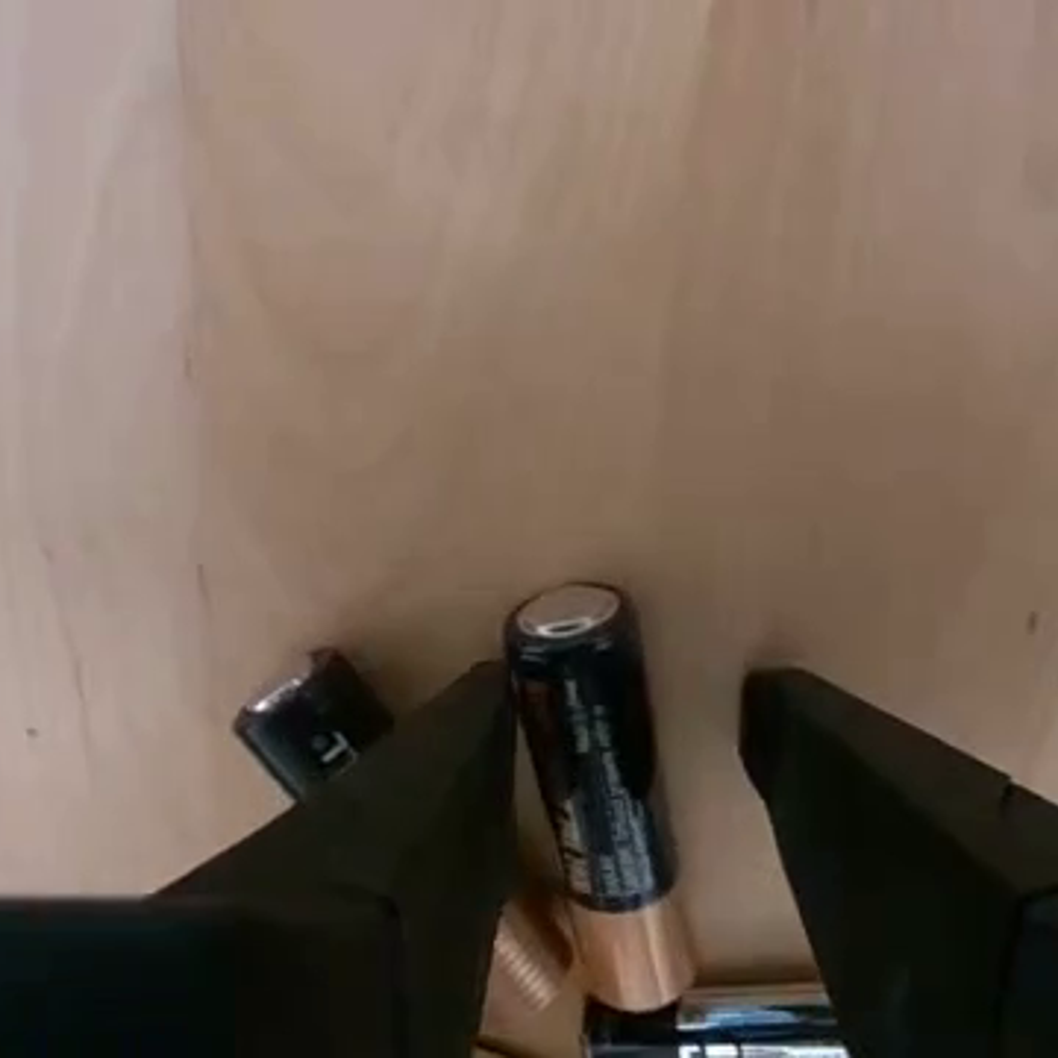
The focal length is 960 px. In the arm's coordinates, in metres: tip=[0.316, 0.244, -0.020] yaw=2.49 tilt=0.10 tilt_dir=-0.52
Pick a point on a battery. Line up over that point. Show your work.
Battery: at (592, 768)
Where the gripper would land: (660, 704)
Gap right in the image ~ -0.007 m
Gap up in the image ~ 0.002 m
Image right, in the arm's axes = (cos(yaw), sin(yaw)) = (cos(2.49), sin(2.49)) = (-0.795, 0.606)
Image up, in the arm's axes = (-sin(yaw), cos(yaw)) = (-0.606, -0.795)
Move = gap right * image right + gap up * image up = -0.007 * (-0.795, 0.606) + 0.002 * (-0.606, -0.795) = (0.004, -0.006) m
Goal = tip + move = (0.316, 0.244) + (0.004, -0.006) = (0.320, 0.238) m
Length of the move = sqrt(0.004**2 + (-0.006)**2) = 0.007 m
Lined up before the move (within 0.02 m)? 0.007 < 0.02, so yes
